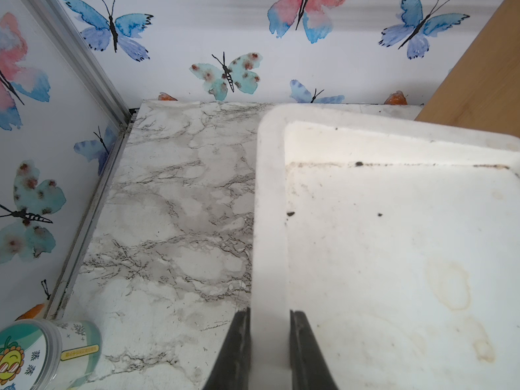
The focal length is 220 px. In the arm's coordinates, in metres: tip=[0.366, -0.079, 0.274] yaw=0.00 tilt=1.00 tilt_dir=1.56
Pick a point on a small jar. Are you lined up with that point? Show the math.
Small jar: at (40, 354)
Where the gripper would land, going straight down: (265, 319)
Error right in the picture ≈ -0.236 m
Error up in the picture ≈ -0.024 m
Picture right, in the arm's axes = (cos(yaw), sin(yaw)) = (cos(0.00), sin(0.00)) = (1.000, 0.000)
Picture up, in the arm's axes = (-sin(yaw), cos(yaw)) = (0.000, 1.000)
Move = error right × picture right + error up × picture up = -0.236 × (1.000, 0.000) + (-0.024) × (0.000, 1.000) = (-0.236, -0.024) m
Goal = tip + move = (0.366, -0.079) + (-0.236, -0.024) = (0.130, -0.103) m
Distance to move = √((-0.236)² + (-0.024)²) = 0.237 m
Lined up (within 0.02 m)? 0.237 ≥ 0.02, so no
